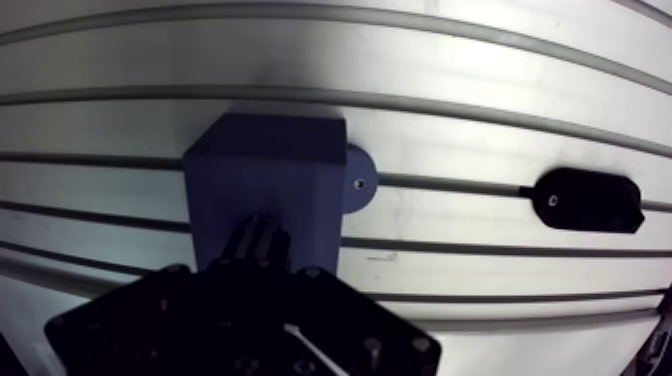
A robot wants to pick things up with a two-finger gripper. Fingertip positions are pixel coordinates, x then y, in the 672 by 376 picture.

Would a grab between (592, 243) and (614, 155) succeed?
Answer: Yes

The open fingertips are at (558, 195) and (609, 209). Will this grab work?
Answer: No

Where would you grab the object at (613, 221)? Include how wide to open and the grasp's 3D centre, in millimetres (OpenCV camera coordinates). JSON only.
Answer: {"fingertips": [[583, 234], [603, 167]], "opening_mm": 57, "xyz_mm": [193, 3, 235]}

